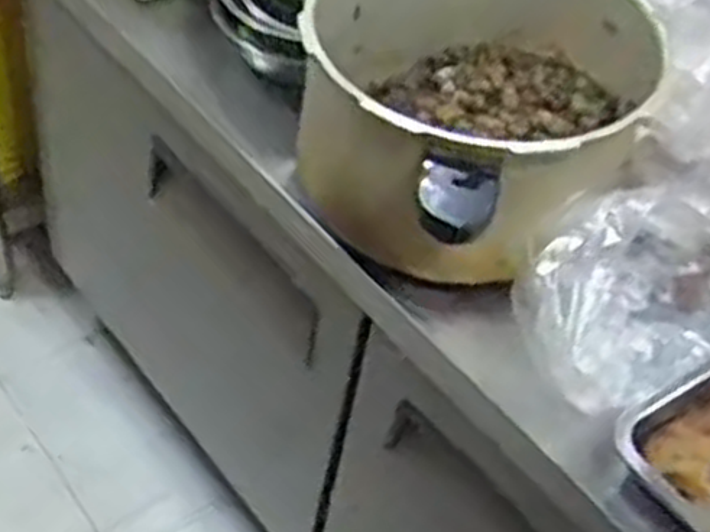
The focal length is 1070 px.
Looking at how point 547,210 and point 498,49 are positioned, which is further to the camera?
point 498,49

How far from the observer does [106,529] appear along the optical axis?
4.831 feet

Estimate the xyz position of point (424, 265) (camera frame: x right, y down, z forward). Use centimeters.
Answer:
(5.5, 0.0, 87.1)

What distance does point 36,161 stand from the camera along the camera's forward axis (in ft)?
4.832

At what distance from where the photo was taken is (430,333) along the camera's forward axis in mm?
875

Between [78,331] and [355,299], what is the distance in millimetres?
911

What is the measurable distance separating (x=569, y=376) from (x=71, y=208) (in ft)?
2.748

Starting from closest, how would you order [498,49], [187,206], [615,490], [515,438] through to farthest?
[615,490], [515,438], [498,49], [187,206]

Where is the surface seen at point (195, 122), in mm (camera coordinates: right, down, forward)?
(-154, -139, 1032)

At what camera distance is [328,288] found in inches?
37.95

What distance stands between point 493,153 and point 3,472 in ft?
3.431

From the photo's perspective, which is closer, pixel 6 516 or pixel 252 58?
pixel 252 58

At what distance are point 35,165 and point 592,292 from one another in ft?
3.058

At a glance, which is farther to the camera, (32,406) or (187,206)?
(32,406)

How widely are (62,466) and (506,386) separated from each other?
2.944 feet

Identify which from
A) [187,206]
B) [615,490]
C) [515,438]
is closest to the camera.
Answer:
[615,490]

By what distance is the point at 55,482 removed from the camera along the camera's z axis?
1511 mm

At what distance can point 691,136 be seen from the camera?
0.887 meters

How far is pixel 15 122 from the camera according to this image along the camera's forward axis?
57.14 inches

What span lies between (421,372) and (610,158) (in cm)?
23.0

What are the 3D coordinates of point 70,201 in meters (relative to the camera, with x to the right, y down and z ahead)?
(-0.385, -0.088, 1.420)

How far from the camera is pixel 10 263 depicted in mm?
1690

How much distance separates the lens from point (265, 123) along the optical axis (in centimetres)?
99.2
